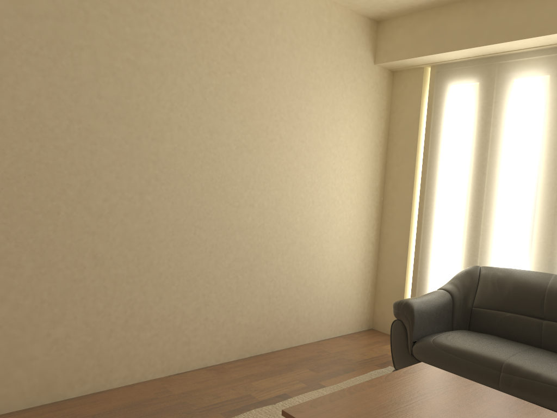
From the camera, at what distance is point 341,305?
4597 mm

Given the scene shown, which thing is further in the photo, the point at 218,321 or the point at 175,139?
the point at 218,321

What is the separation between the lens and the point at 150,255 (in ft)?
10.7

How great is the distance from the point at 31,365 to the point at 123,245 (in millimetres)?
867

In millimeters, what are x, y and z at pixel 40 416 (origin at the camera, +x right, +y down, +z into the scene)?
(-1356, 1182, 2749)

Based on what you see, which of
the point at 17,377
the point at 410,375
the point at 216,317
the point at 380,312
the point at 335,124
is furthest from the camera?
the point at 380,312

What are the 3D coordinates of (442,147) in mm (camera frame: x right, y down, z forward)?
(1478, -552, 4348)

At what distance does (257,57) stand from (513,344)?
2.72 meters

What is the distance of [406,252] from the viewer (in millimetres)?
4637

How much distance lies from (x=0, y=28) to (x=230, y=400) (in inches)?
100

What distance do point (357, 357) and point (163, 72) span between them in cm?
273

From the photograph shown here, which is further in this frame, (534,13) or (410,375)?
(534,13)

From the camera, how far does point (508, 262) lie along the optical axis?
389cm

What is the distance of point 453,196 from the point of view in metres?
4.26

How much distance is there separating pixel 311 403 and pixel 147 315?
1579 mm

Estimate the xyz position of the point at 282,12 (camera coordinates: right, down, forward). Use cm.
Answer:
(3, -155, 381)

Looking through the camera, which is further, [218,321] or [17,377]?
[218,321]

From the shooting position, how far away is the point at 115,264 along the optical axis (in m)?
3.10

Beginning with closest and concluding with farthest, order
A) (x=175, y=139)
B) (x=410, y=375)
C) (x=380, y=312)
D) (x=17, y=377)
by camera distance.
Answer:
(x=410, y=375), (x=17, y=377), (x=175, y=139), (x=380, y=312)

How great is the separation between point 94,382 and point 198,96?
79.4 inches

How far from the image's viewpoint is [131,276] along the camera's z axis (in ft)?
10.4

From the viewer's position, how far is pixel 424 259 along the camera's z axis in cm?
447

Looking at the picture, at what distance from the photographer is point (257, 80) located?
12.2ft
